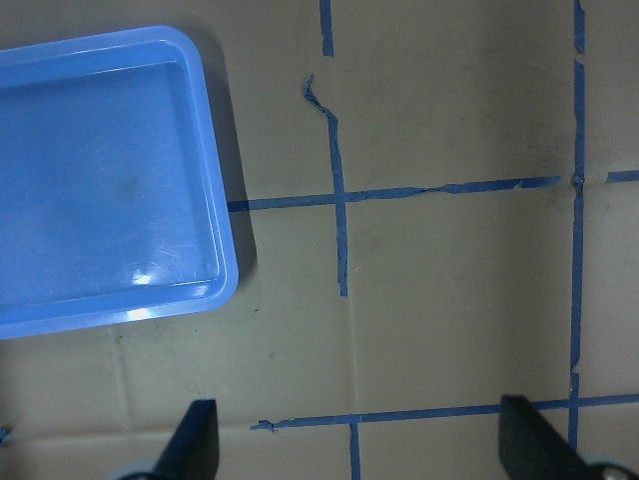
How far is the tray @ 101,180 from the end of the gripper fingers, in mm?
The fingertips are 399 millimetres from the tray @ 101,180.
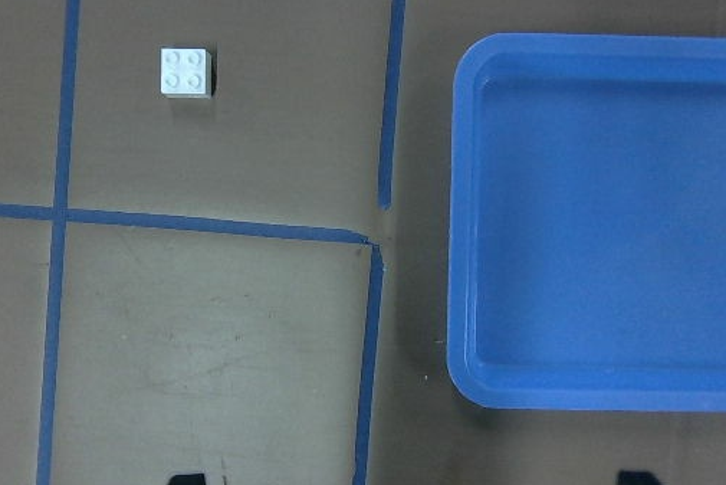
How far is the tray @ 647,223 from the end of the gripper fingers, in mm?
The fingertips are 406 millimetres from the tray @ 647,223.
